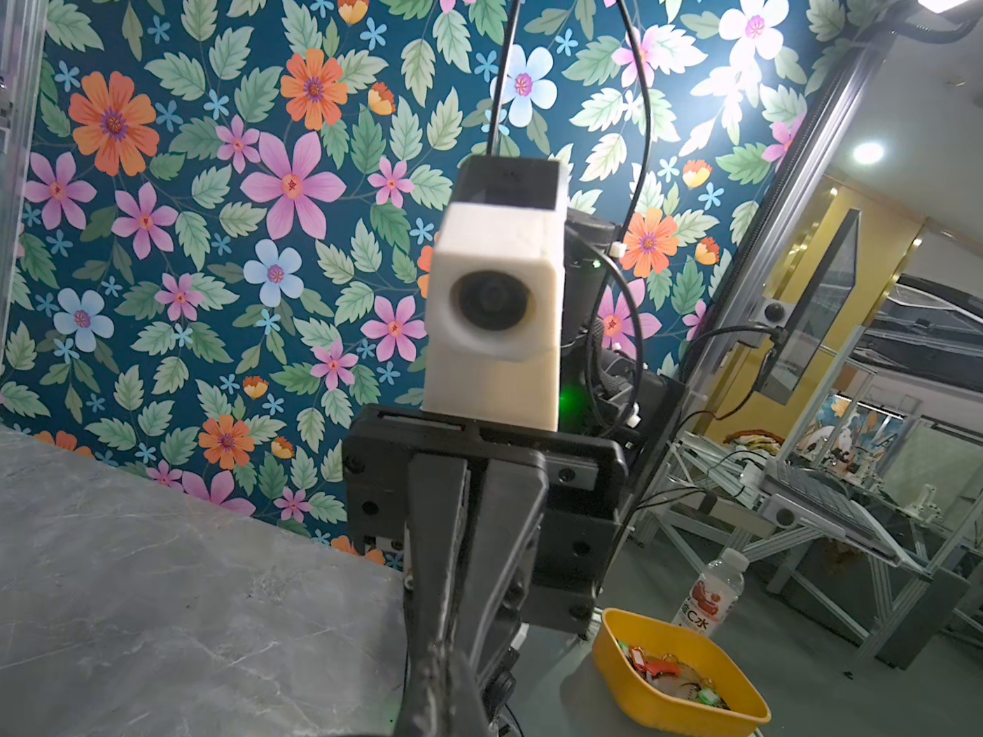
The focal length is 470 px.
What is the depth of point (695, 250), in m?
0.689
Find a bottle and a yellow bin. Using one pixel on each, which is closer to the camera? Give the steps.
Bottle: pixel (717, 589), depth ≈ 83.4 cm
Yellow bin: pixel (661, 712), depth ≈ 63.6 cm
Comparison: 63.6 < 83.4
Answer: yellow bin
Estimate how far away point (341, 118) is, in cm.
64.2
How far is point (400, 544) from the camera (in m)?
0.194
